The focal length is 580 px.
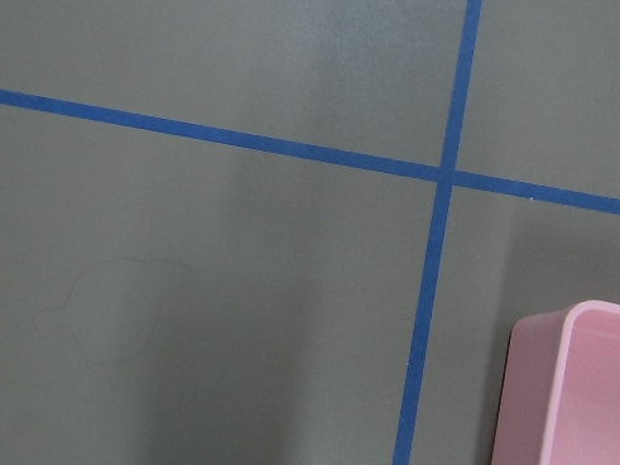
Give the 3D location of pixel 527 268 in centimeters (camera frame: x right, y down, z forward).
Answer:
(14.0, 2.3, 38.2)

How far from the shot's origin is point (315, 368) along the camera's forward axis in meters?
0.38

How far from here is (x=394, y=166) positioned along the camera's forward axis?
391mm

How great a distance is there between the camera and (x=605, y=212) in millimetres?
385

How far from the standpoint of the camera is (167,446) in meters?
0.37

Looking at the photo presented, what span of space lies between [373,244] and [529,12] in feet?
0.65

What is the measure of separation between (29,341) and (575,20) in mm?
427

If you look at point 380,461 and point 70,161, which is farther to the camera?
point 70,161

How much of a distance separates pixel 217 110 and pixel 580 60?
0.822ft

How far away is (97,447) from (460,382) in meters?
0.23

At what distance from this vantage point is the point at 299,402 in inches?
14.76

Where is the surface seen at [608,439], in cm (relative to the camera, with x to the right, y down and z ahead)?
(18.2, 12.6, 36.7)

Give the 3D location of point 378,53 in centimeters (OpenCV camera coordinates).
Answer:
(4.7, -12.4, 40.0)

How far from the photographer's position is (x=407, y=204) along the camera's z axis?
388mm

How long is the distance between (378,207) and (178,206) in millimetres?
134

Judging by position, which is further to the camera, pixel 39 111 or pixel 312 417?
pixel 39 111

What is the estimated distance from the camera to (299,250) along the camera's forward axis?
1.266ft

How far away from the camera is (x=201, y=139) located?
1.298ft

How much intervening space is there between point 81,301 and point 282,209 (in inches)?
5.73

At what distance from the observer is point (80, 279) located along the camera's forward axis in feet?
1.27
